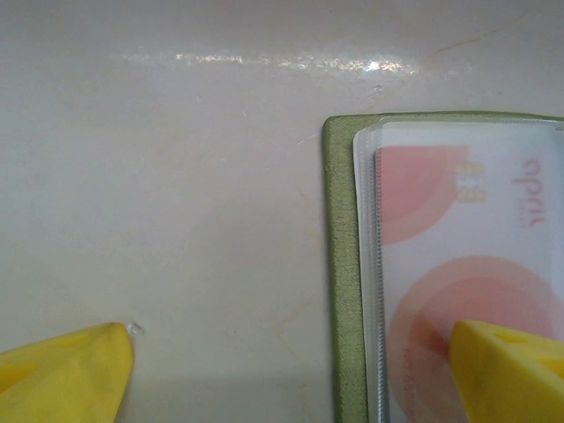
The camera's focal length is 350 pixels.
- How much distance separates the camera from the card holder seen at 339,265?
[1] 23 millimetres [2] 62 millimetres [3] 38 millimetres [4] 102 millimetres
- 4
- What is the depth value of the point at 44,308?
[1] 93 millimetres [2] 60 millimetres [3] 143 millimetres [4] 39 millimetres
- 1
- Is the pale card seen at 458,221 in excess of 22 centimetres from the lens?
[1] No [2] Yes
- 1
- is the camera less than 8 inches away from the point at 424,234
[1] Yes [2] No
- 1
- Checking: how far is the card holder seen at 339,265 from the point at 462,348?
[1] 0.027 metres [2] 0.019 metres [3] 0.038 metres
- 3
